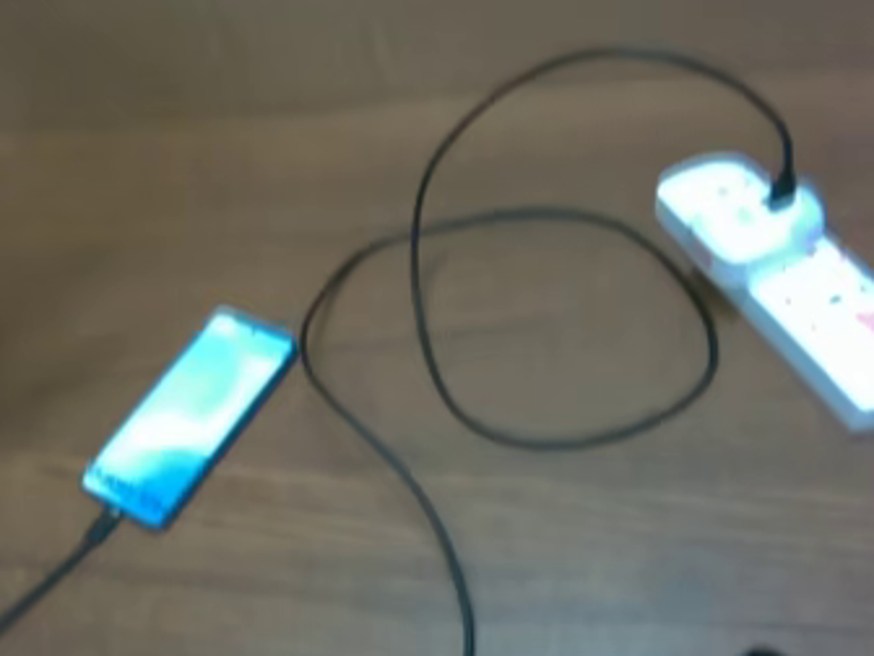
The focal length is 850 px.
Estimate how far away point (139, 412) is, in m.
0.570
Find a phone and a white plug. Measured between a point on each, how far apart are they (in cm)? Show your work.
Phone: at (157, 459), depth ≈ 54.3 cm
White plug: at (867, 355), depth ≈ 45.0 cm
Difference in the image plane ≈ 40.4 cm
Depth difference = 54.3 - 45.0 = 9.3 cm
Straight-line distance = √(difference in the image plane² + depth difference²) = √(40.4² + 9.3²) = 41.5 cm
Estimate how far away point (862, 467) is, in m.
0.441
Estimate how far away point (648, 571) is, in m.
0.435
